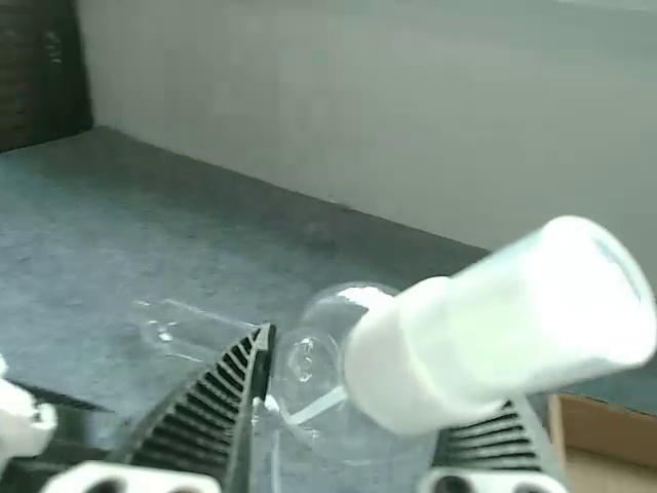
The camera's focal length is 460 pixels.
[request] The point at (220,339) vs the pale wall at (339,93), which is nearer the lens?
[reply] the point at (220,339)
